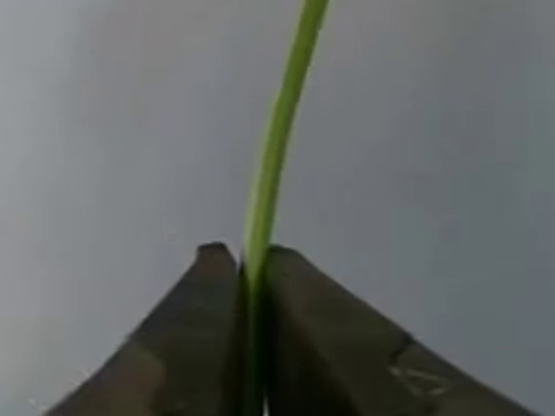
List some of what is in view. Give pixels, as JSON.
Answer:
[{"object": "thin green flower stem", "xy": [299, 43]}, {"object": "bare stem", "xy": [257, 226]}]

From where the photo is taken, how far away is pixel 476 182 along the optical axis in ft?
0.566

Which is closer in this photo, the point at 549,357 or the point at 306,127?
the point at 549,357

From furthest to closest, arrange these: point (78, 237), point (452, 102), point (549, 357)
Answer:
point (78, 237) → point (452, 102) → point (549, 357)

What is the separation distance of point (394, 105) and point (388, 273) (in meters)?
0.044

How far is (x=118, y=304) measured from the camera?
19.7 cm

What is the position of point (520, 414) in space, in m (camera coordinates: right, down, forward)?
(0.020, 0.017, 0.066)

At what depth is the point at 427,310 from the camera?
16.6 cm

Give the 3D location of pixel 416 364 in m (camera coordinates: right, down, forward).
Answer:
(0.013, 0.015, 0.073)

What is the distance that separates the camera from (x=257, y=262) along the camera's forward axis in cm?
10.2

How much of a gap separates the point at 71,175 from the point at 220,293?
0.147 metres

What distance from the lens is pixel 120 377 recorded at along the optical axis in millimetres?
66

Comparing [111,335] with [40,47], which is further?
[40,47]

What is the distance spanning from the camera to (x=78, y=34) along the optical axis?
24.4cm

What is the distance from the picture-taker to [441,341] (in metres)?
0.163

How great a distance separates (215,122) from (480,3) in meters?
0.078

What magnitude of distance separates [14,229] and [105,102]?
50 mm

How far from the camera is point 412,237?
173 millimetres
